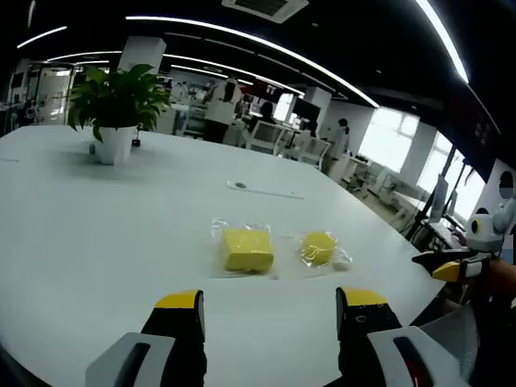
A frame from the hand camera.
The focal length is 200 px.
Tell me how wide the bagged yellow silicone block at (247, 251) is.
Maybe 3.5 in.
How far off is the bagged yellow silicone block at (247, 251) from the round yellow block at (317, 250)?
Straight line: 6.6 in.
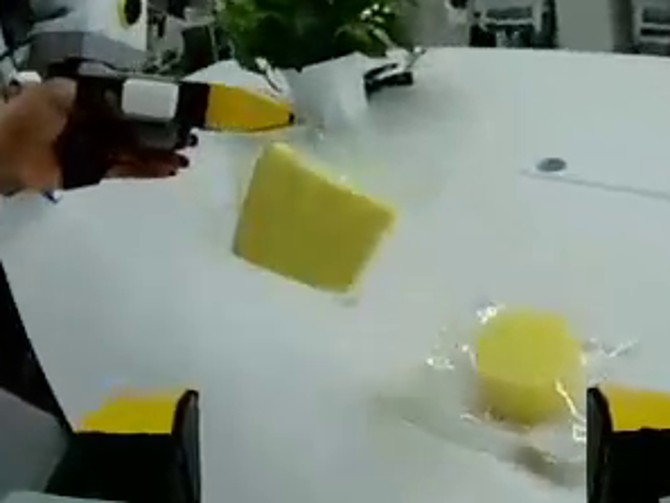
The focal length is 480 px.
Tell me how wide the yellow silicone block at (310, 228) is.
Maybe 3.3 in.
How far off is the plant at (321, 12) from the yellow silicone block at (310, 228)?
Straight line: 23.2 in.
